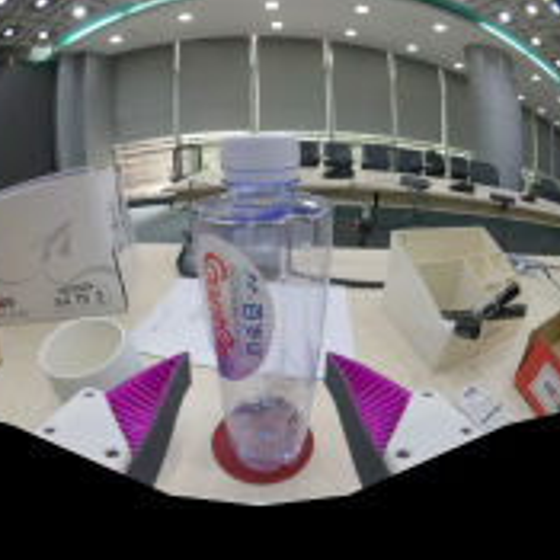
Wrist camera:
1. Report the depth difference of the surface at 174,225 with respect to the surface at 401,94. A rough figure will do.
-0.6 m.
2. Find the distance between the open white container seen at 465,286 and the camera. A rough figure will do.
0.3 m.
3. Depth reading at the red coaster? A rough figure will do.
0.2 m.
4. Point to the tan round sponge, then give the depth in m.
Not found.
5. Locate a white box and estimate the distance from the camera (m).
46,241, 0.3 m
